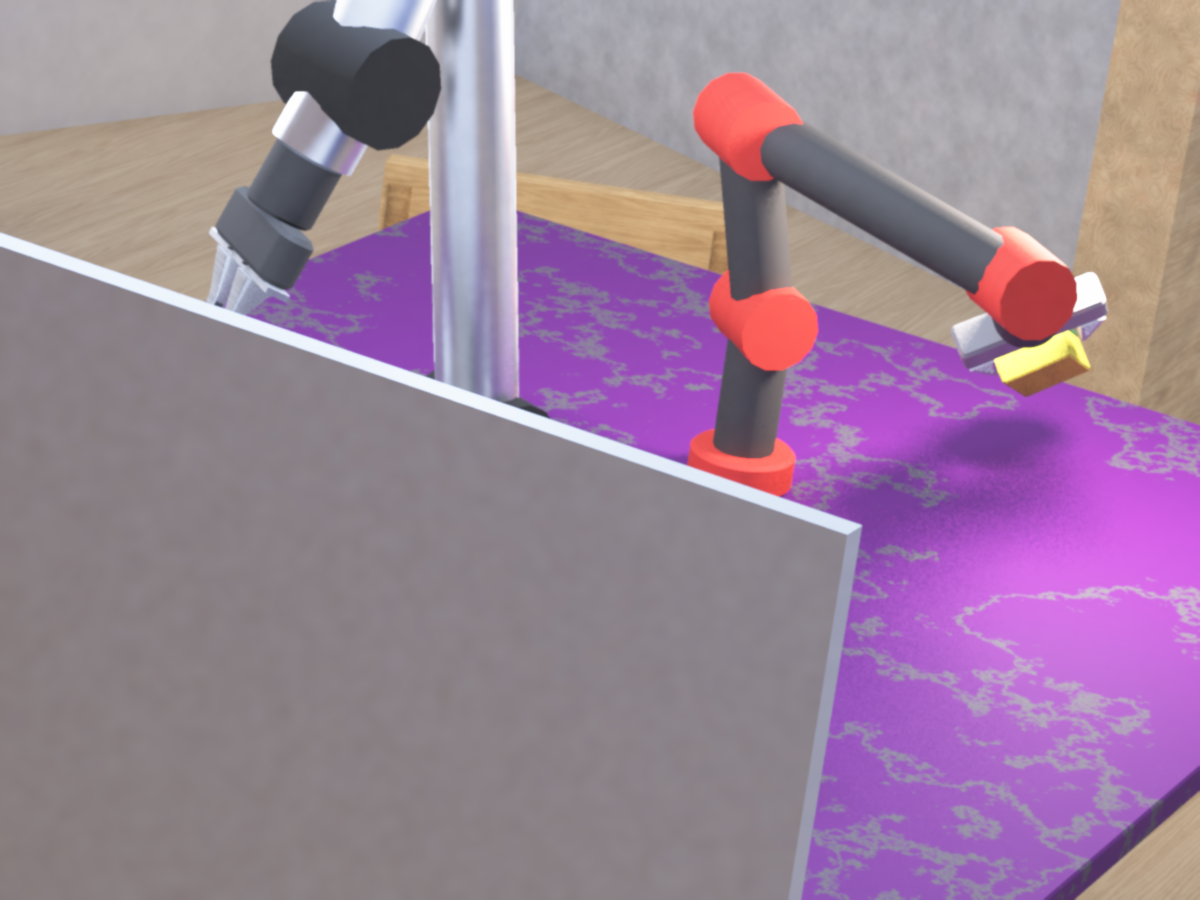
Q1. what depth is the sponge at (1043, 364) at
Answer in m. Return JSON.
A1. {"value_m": 3.82}

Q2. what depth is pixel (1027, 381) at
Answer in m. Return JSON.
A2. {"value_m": 3.85}

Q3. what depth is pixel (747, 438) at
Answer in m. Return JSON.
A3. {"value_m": 3.74}

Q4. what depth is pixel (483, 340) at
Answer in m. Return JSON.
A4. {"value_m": 3.39}

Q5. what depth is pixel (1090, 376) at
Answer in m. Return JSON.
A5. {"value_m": 5.31}

